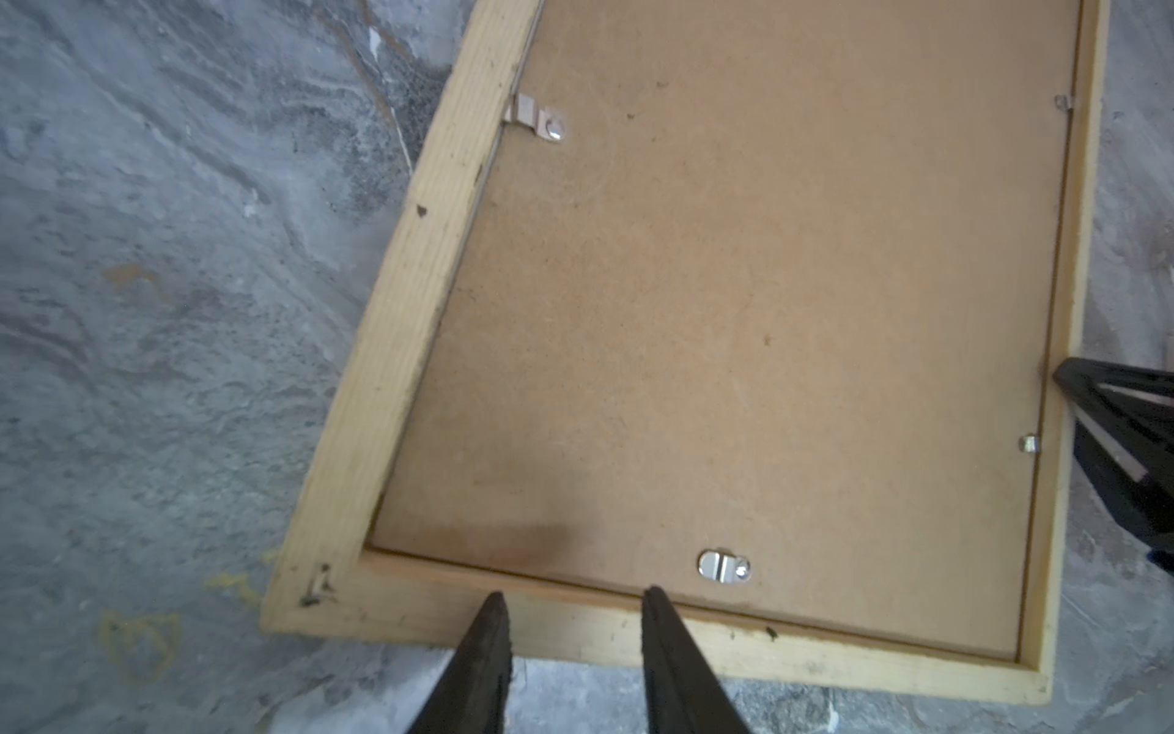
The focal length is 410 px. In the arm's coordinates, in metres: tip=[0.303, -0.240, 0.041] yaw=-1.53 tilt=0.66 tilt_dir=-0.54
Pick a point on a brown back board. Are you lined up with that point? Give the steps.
Brown back board: pixel (762, 318)
Where the gripper would land if lowered vertically: (547, 589)
Error right in the image ≈ 0.080 m
Error up in the image ≈ 0.074 m
Image right, in the arm's axes = (cos(yaw), sin(yaw)) = (cos(-1.53), sin(-1.53)) = (0.041, -0.999)
Image up, in the arm's axes = (-sin(yaw), cos(yaw)) = (0.999, 0.041)
Move = error right · image right + error up · image up = 0.080 · (0.041, -0.999) + 0.074 · (0.999, 0.041) = (0.077, -0.077) m
Goal = tip + move = (0.303, -0.240) + (0.077, -0.077) = (0.380, -0.317) m
Length of the move = √(0.077² + (-0.077)²) = 0.109 m
Lined up (within 0.02 m)? 0.109 ≥ 0.02, so no
